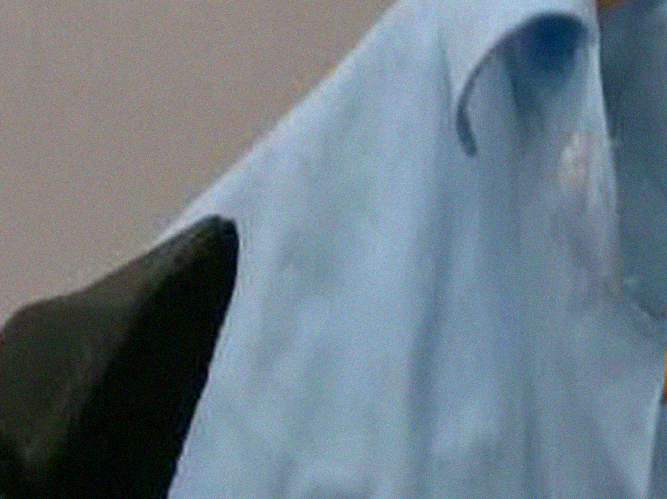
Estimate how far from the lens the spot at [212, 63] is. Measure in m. 0.684
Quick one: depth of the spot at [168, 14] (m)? 0.669
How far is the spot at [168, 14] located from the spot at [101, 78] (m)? 0.065
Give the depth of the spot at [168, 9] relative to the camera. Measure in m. 0.669
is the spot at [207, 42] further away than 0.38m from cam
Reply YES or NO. YES
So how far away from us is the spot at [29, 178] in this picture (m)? 0.613
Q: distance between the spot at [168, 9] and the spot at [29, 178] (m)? 0.140
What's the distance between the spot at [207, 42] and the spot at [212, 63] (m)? 0.013
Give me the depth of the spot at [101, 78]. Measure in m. 0.640
